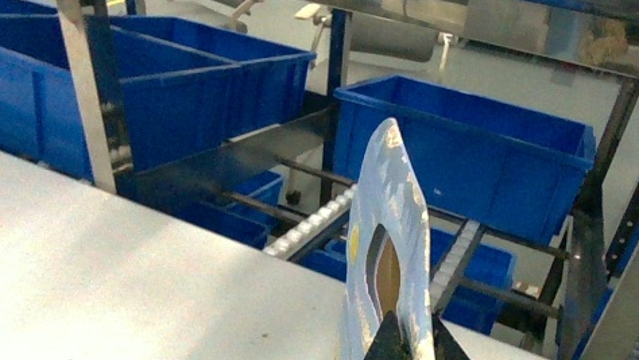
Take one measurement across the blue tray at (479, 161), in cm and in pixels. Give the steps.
Physical size ≈ 42.5 cm
Edges: (339, 123), (578, 188)
Size in pixels = sqrt((578 - 339)^2 + (188 - 123)^2) = 248 px
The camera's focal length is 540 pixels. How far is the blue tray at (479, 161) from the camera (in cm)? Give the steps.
Distance = focal length * physical size / size in pixels = 540 * 42.5 / 248 = 92.5 cm
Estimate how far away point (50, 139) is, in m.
0.809
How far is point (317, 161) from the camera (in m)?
1.306
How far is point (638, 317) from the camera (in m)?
0.496
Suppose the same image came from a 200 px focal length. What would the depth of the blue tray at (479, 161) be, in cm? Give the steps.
Distance = focal length * physical size / size in pixels = 200 * 42.5 / 248 = 34.3 cm
